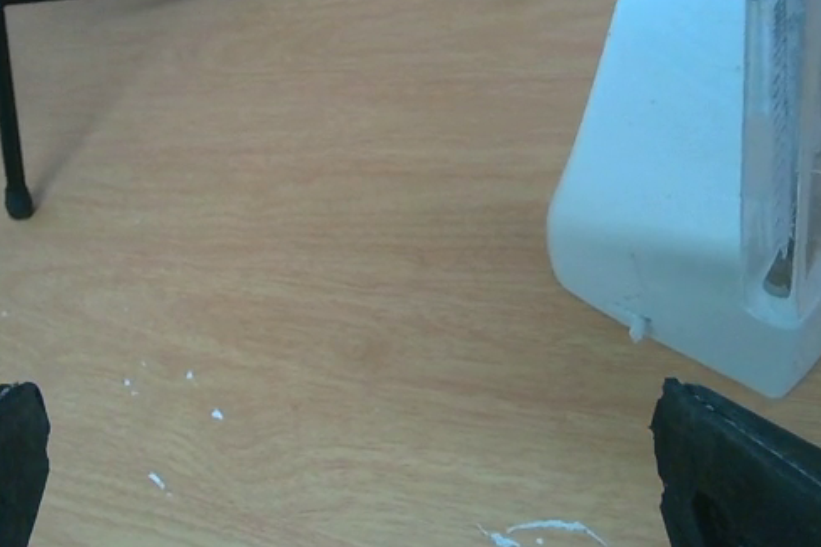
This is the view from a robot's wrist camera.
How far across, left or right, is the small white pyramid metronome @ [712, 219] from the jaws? 0.104 m to the right
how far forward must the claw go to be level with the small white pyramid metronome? 0.096 m
